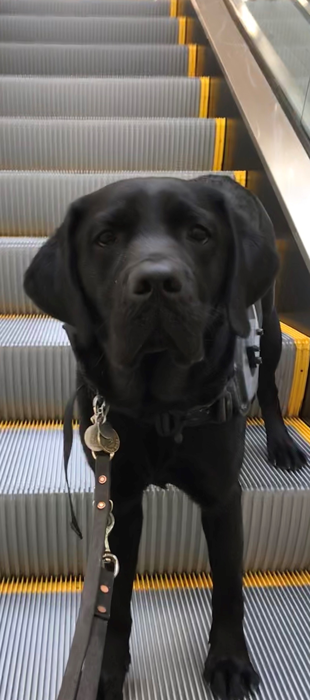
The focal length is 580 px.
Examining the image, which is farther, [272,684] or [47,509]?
[47,509]

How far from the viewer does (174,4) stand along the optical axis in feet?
11.5

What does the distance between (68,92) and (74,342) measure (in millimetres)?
2058

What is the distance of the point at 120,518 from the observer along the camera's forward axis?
1.06 meters

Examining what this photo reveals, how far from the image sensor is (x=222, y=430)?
38.6 inches

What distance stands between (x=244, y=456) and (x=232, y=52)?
6.54ft

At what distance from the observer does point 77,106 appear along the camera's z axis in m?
2.62

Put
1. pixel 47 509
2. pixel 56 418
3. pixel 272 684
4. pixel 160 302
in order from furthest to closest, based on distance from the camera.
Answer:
pixel 56 418 → pixel 47 509 → pixel 272 684 → pixel 160 302

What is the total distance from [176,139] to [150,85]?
1.48 ft

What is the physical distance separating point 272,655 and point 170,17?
3382 millimetres

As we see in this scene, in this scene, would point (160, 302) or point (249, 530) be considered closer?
point (160, 302)

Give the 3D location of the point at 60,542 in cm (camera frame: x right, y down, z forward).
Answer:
(-21, 43, 129)

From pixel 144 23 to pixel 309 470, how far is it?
111 inches

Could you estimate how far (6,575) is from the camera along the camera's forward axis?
4.29 ft

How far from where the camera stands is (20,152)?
7.72 ft

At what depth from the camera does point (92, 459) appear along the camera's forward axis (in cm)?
102

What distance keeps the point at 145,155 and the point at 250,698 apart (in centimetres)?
196

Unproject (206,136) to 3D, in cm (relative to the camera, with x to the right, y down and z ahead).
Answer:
(21, -88, 238)

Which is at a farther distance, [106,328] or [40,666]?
[40,666]

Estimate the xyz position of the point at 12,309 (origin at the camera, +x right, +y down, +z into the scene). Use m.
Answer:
(-0.46, -0.13, 1.86)

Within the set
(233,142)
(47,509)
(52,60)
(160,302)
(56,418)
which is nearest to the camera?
(160,302)

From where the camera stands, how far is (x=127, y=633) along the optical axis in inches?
42.3

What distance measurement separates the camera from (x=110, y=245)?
889mm
